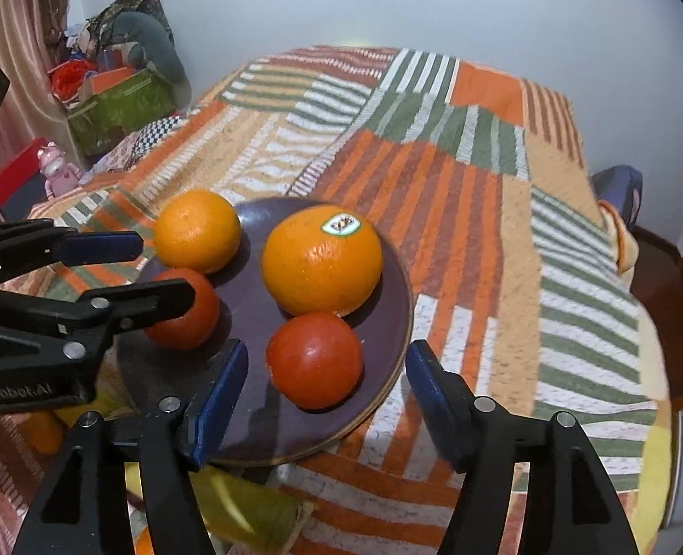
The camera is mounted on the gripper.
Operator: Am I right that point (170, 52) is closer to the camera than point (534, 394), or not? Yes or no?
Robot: No
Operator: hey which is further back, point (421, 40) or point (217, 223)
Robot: Point (421, 40)
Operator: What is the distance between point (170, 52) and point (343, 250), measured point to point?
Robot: 152.4 cm
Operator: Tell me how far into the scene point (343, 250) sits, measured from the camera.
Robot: 14.4 cm
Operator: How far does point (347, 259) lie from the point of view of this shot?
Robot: 14.4 cm
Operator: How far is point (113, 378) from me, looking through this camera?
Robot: 15.2 cm
